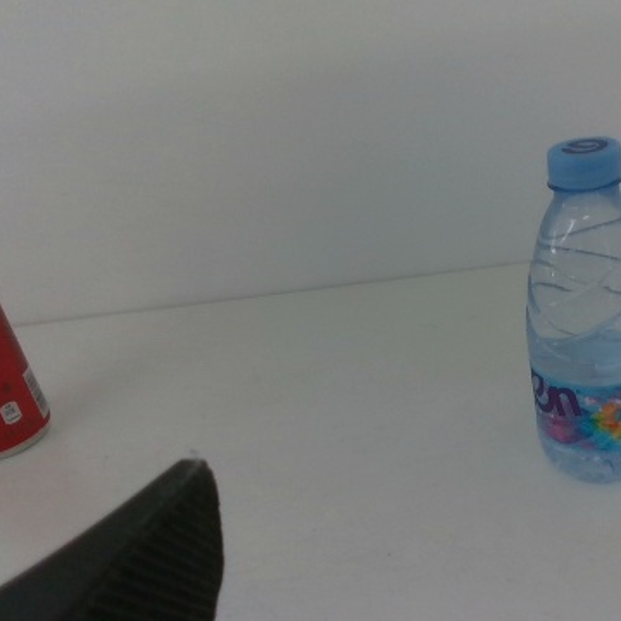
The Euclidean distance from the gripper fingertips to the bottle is 22.5 cm.
